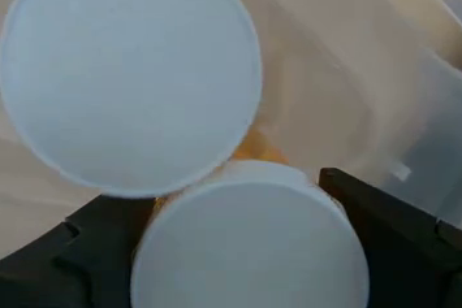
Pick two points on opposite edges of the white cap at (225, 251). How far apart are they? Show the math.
True size ≈ 3.9 cm
Edges: (138, 251), (362, 251)
Size in pixels = 362 - 138 = 224 px
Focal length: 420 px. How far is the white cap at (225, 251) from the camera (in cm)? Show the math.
Depth = focal length · true size / size in pixels = 420 · 3.9 / 224 = 7.3 cm
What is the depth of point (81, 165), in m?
0.068
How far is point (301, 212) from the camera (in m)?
0.073
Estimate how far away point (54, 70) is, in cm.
6.5
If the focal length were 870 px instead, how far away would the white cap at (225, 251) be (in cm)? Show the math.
Depth = focal length · true size / size in pixels = 870 · 3.9 / 224 = 15.1 cm
